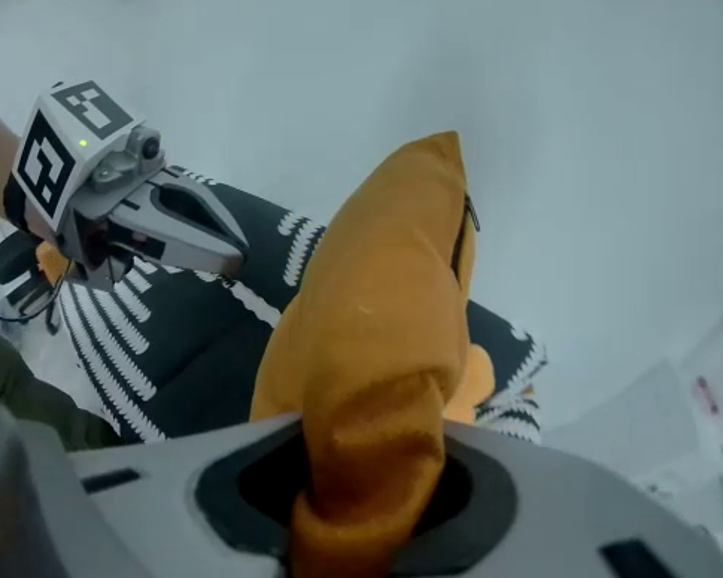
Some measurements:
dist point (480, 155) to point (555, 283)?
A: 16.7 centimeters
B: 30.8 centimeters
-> B: 30.8 centimeters
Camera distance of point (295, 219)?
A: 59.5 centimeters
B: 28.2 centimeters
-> A: 59.5 centimeters
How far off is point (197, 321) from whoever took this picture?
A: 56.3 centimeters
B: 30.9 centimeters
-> A: 56.3 centimeters
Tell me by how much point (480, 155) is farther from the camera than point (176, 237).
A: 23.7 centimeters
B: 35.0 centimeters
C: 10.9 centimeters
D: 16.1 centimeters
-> A: 23.7 centimeters
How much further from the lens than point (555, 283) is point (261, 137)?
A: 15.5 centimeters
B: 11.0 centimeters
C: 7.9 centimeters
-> A: 15.5 centimeters
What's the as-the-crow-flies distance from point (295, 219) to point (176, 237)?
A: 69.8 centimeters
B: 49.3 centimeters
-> B: 49.3 centimeters
